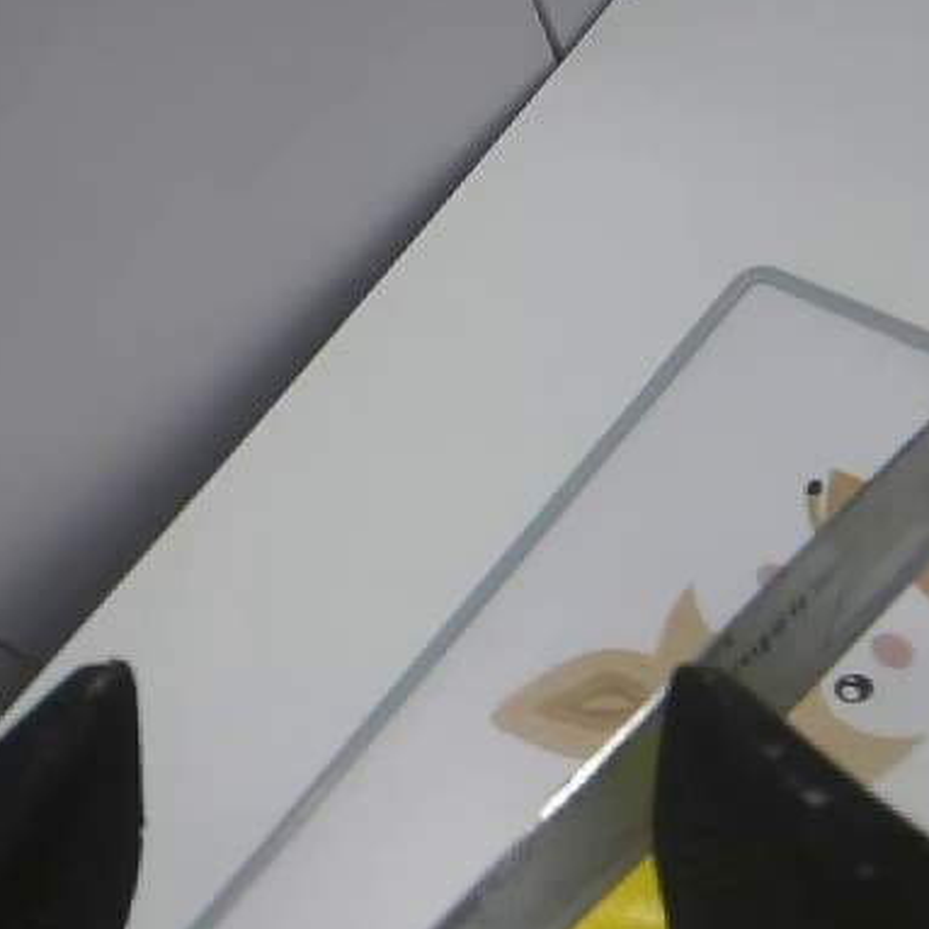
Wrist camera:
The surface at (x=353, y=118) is 6.8 cm above the work surface.
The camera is 41.5 cm above the work surface.
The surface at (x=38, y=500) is 5.6 cm above the work surface.
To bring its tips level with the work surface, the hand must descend 30.5 cm.
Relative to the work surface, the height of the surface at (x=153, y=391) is 4.8 cm.
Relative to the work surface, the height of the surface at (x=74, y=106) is 17.5 cm.
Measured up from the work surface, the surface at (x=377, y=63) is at 7.8 cm.
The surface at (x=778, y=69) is 0.0 cm above the work surface.
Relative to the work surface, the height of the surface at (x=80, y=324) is 10.3 cm.
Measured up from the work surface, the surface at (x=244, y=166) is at 9.6 cm.
